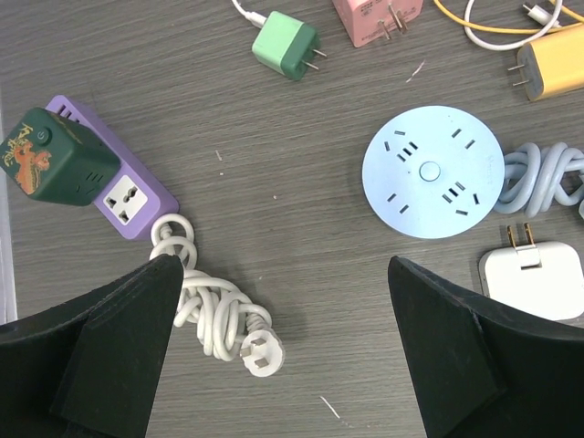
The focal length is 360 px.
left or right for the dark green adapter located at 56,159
left
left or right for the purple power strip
left
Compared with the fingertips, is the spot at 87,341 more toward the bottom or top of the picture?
bottom
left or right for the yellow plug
right
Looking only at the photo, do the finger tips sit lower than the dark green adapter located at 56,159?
yes
